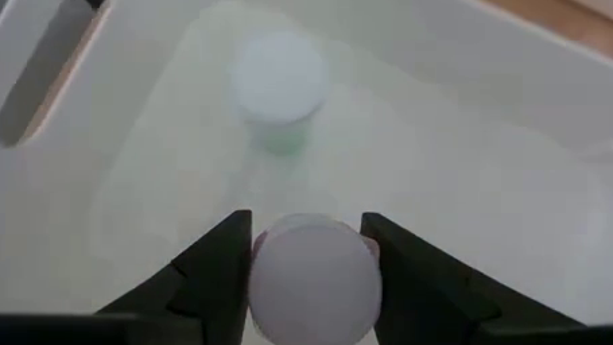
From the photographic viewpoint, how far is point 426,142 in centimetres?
17.6

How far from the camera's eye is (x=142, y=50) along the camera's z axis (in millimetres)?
152

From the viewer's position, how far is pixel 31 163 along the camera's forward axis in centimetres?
12.3

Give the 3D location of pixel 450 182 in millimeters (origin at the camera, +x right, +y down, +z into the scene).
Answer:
(55, 4, 175)

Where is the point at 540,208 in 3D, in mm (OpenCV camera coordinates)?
(90, 14, 176)

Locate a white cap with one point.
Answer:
[314, 285]

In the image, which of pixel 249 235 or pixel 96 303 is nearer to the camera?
pixel 249 235

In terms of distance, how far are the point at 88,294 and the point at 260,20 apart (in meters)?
0.129

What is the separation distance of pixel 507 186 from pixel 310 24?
100mm

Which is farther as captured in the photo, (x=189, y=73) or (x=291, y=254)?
(x=189, y=73)

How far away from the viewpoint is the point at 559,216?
0.176 metres

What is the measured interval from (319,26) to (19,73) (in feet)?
0.365

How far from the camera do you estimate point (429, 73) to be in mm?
172

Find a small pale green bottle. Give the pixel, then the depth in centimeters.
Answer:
[280, 81], 11.2 centimeters

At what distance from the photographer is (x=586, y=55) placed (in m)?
0.126

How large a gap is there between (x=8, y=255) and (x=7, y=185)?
2.8 centimetres

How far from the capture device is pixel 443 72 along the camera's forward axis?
0.167 metres

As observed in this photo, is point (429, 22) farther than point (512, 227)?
No

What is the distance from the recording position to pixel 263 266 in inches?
3.42
